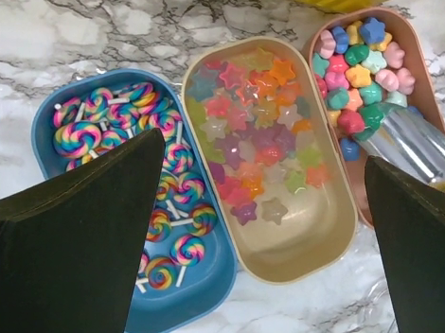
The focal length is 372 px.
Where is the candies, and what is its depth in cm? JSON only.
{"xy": [359, 77], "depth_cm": 32.7}
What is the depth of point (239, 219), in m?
0.312
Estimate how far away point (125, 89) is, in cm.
28.4
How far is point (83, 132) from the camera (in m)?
0.269
